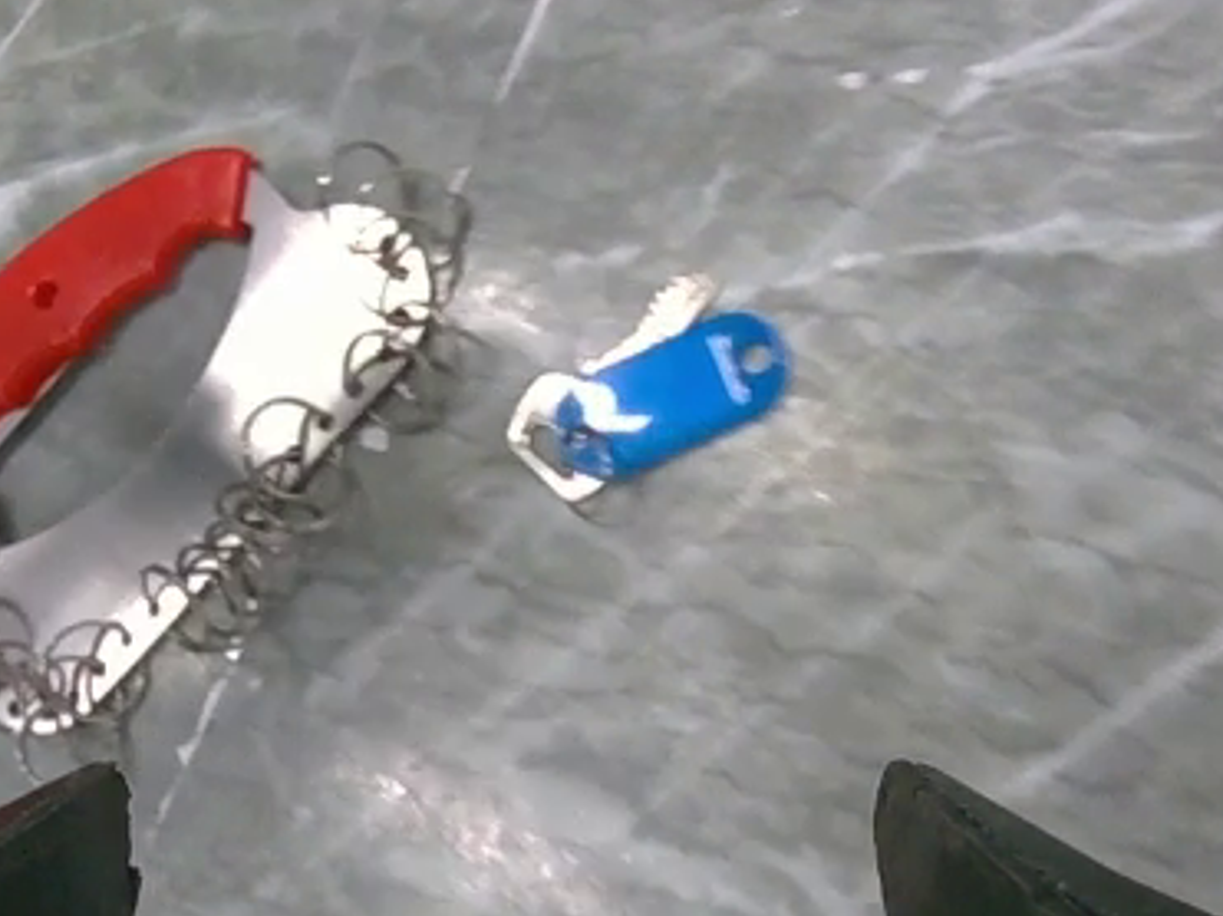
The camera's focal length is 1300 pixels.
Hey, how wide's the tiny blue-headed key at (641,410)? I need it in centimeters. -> 2.3 centimeters
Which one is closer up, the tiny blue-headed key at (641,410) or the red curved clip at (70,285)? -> The tiny blue-headed key
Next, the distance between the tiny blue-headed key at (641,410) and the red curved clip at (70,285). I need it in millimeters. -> 143 millimeters
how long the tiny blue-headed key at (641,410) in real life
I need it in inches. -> 2.2 inches
